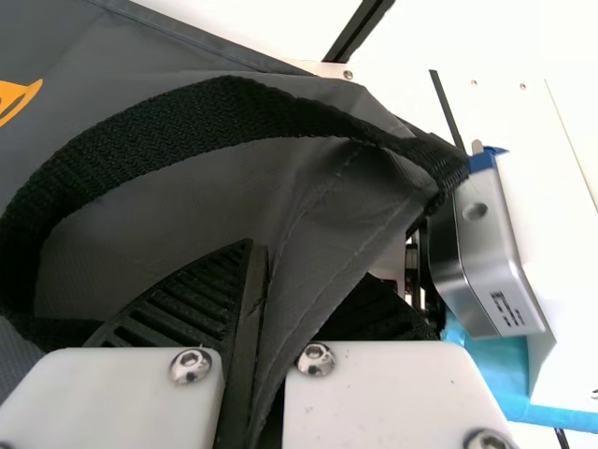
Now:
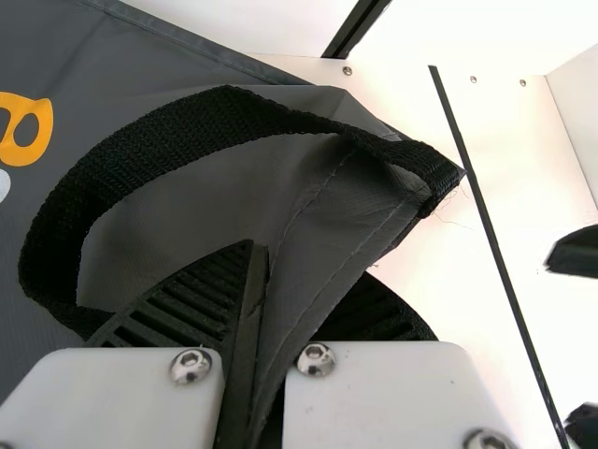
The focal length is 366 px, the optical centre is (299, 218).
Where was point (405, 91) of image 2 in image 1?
[406, 94]
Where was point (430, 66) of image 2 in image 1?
[430, 71]
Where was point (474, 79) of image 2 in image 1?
[474, 82]
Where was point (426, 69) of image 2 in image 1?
[427, 73]
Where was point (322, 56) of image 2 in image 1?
[323, 60]
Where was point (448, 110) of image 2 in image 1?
[448, 113]
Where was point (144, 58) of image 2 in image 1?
[148, 63]
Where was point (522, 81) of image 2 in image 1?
[522, 85]
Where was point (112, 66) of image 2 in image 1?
[117, 71]
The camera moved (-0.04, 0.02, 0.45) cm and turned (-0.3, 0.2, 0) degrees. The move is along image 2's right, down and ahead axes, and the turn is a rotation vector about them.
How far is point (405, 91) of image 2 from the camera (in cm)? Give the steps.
Same point in image 1: (406, 94)
Lens distortion: small
With the camera's turn undone = (406, 94) rotated by (0.3, -0.2, 0) degrees = (405, 92)
Shift in y = 92 - 91 = 1 px, too small to triangulate
Depth by eye ≈ 52.8 cm
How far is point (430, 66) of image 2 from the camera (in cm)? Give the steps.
Same point in image 1: (430, 71)
Lens distortion: small
With the camera's turn undone = (430, 71) rotated by (0.3, -0.2, 0) degrees = (429, 69)
Shift in y = 69 - 66 = 3 px, too small to triangulate
Depth by eye ≈ 56.6 cm
